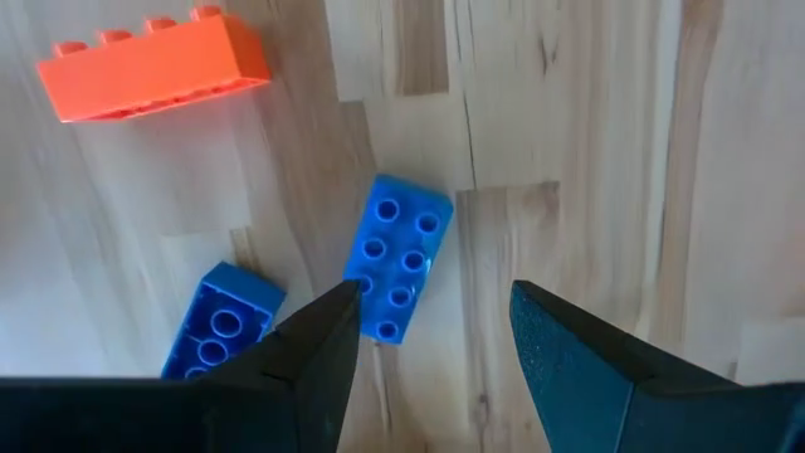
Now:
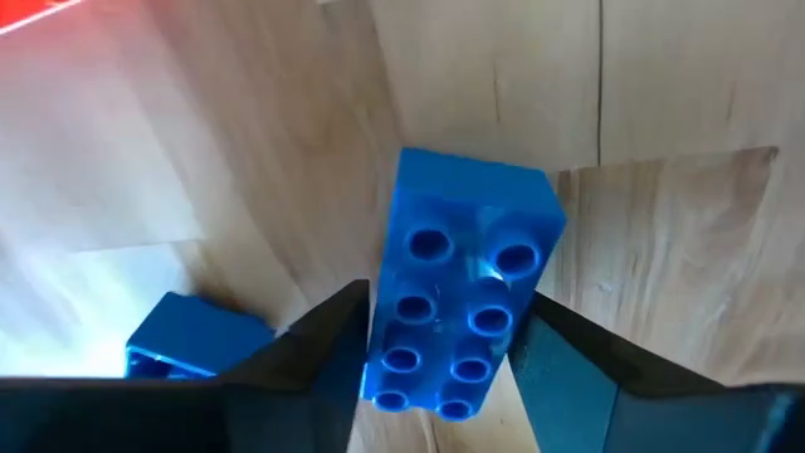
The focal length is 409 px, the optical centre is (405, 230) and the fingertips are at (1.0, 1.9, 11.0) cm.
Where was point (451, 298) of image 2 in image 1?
[394, 246]
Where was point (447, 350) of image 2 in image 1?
[388, 282]
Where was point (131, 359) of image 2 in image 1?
[199, 293]
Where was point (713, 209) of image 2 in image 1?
[538, 216]
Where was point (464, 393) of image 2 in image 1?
[395, 316]
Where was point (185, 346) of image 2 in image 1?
[235, 287]
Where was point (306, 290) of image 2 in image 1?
[309, 264]
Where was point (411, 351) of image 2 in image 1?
[368, 279]
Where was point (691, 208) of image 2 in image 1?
[526, 215]
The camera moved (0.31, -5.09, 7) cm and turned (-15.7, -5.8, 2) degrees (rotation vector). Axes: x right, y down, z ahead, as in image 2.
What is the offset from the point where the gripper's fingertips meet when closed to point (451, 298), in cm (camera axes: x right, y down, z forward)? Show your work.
Same point in image 1: (394, 246)
Lens distortion: small
With the camera's turn undone = (394, 246) rotated by (15.7, 5.8, -2) degrees = (435, 132)
Disparity in y = 132 − 298 = -166 px
Pixels from centre = 132 − 230 = -98 px
Depth = (focal length × move down − pixels from centre × move ahead) ÷ disparity = (409 × (-5.09) − (-98) × 7) ÷ (-166) = (-2081.81 − (-686)) ÷ (-166) = -1395.81 ÷ (-166) = 8.4 cm
Right of the camera = (x − centre x) × depth ÷ focal length = (451 − 405) × 8.4 ÷ 409 = 0.9 cm
Down from the camera = (y − centre y) × depth ÷ focal length = (298 − 230) × 8.4 ÷ 409 = 1.4 cm
From the fingertips = (right, down, depth) − fingertips = (0.9, 1.4, 8.4) − (1.0, 1.9, 11.0) = (-0.1, -0.5, -2.6) cm
Between the fingers? maybe
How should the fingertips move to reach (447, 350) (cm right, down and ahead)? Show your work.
Same point in image 1: (388, 282)
Lens distortion: small
With the camera's turn undone = (388, 282) rotated by (15.7, 5.8, -2) degrees = (430, 169)
Disparity in y = 169 − 350 = -181 px
Pixels from centre = 169 − 230 = -61 px
Depth = (focal length × move down − pixels from centre × move ahead) ÷ disparity = (409 × (-5.09) − (-61) × 7) ÷ (-181) = (-2081.81 − (-427)) ÷ (-181) = -1654.81 ÷ (-181) = 9.1 cm
Right of the camera = (x − centre x) × depth ÷ focal length = (447 − 405) × 9.1 ÷ 409 = 0.9 cm
Down from the camera = (y − centre y) × depth ÷ focal length = (350 − 230) × 9.1 ÷ 409 = 2.7 cm
From the fingertips = (right, down, depth) − fingertips = (0.9, 2.7, 9.1) − (1.0, 1.9, 11.0) = (-0.1, 0.8, -1.9) cm
Between the fingers? yes
